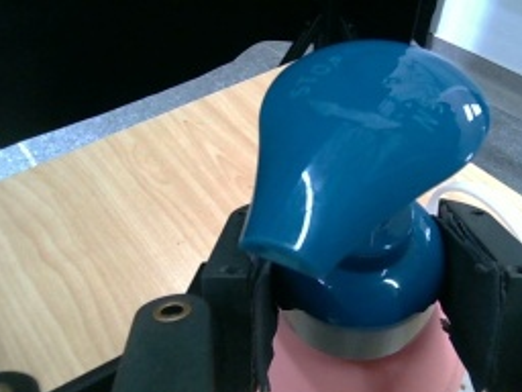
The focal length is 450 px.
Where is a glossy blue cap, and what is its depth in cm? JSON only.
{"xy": [374, 123], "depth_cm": 6.1}
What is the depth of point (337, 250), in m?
0.060
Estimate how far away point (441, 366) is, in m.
0.093
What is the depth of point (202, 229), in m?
0.402
